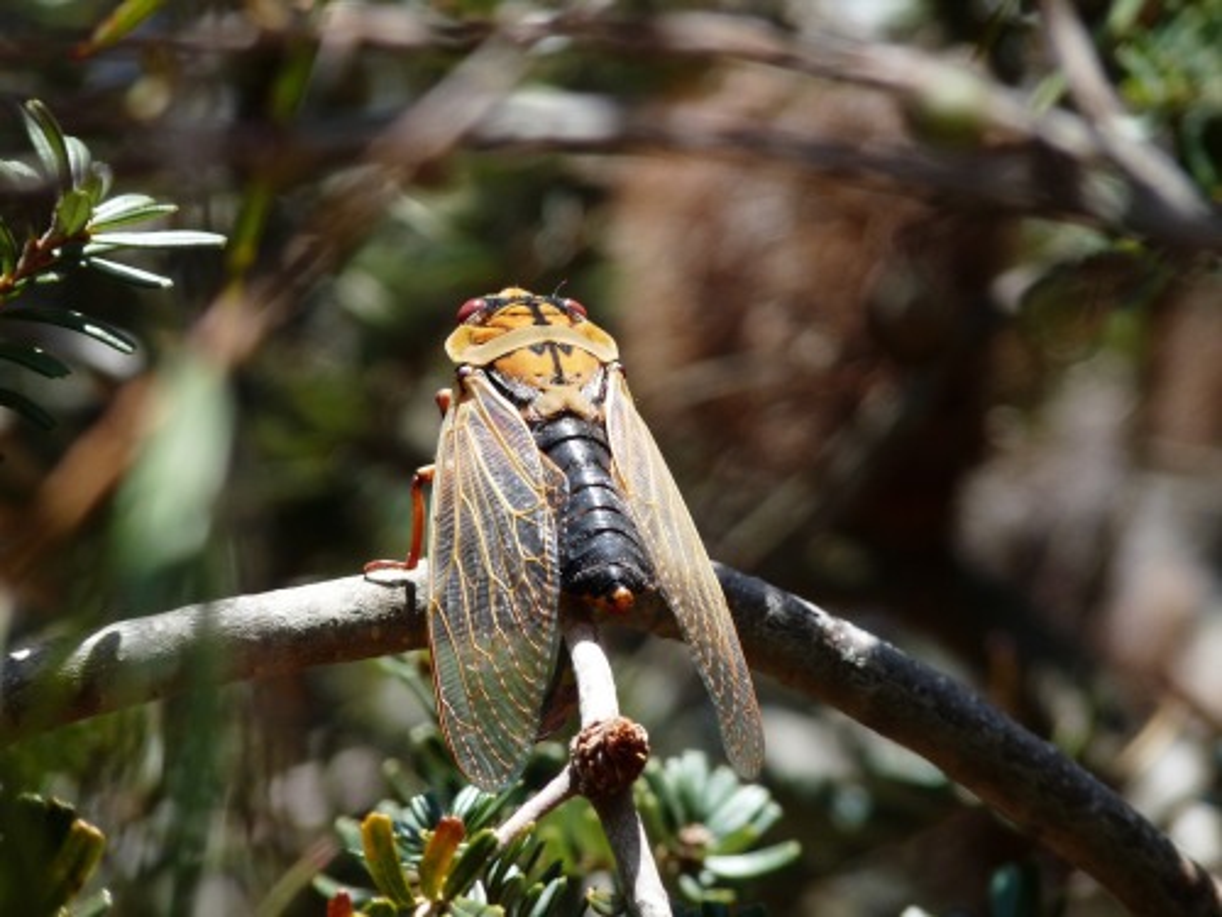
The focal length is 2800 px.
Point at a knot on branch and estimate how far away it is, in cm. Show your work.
Location: (609, 756)
Edges: (580, 791), (636, 725)
Size in the image = √((636 − 580)² + (791 − 725)²) = 87 px
True size ≈ 1.1 cm
Depth = focal length × true size / size in the image = 2800 × 1.1 / 87 = 35.4 cm
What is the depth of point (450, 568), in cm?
41.5
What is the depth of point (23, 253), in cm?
39.7
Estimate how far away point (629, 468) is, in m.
0.452
